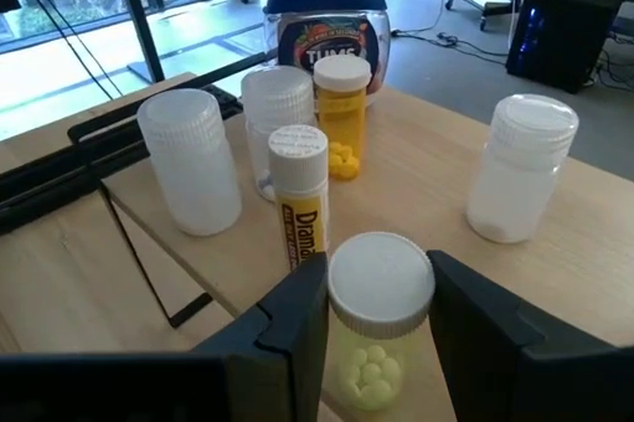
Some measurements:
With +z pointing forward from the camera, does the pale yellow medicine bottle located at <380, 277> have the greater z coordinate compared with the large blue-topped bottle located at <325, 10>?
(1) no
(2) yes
1
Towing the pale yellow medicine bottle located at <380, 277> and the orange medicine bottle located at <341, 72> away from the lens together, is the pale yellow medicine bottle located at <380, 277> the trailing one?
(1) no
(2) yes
2
